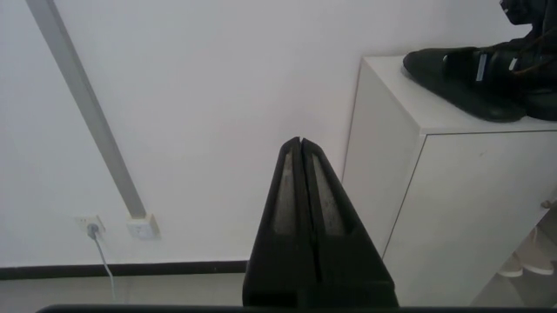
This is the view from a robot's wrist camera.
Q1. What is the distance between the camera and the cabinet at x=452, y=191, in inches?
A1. about 14.5 in

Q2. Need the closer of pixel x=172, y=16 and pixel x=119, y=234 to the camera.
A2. pixel x=172, y=16

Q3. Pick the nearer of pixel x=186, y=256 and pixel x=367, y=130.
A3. pixel x=367, y=130

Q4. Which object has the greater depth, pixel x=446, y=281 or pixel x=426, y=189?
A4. pixel x=446, y=281

